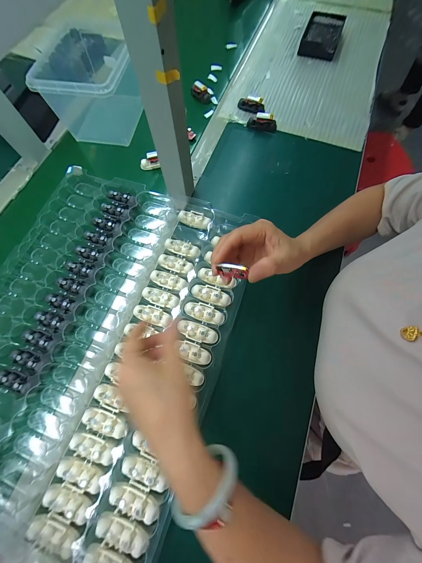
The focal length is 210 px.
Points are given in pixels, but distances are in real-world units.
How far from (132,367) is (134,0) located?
315 mm

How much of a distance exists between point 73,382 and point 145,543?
214mm

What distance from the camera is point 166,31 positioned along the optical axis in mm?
206

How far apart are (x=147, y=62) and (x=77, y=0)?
43.3 centimetres

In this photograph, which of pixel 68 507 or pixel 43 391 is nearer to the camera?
pixel 68 507

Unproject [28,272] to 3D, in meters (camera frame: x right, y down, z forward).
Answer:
(-0.333, -0.016, 0.387)

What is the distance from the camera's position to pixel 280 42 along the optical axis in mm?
605

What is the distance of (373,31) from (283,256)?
2.769 feet

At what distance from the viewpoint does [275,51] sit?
59.1 cm

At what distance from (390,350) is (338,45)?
2.625ft

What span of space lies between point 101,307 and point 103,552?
29.4 cm

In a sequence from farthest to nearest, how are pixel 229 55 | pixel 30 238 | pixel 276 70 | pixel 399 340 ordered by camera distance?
1. pixel 229 55
2. pixel 276 70
3. pixel 30 238
4. pixel 399 340

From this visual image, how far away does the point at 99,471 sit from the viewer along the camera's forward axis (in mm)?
277

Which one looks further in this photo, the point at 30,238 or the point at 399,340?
the point at 30,238

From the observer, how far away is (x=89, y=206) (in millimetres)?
396

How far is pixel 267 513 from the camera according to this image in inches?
8.18

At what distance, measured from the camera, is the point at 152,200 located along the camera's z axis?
1.359 ft

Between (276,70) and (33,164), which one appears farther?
(276,70)

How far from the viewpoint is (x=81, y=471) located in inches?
10.73

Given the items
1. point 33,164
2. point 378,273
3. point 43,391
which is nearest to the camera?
point 378,273

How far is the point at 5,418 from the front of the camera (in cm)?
29.6

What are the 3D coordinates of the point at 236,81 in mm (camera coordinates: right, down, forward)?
(70, -558, 592)

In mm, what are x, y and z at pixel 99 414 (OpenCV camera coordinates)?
(-153, 183, 291)
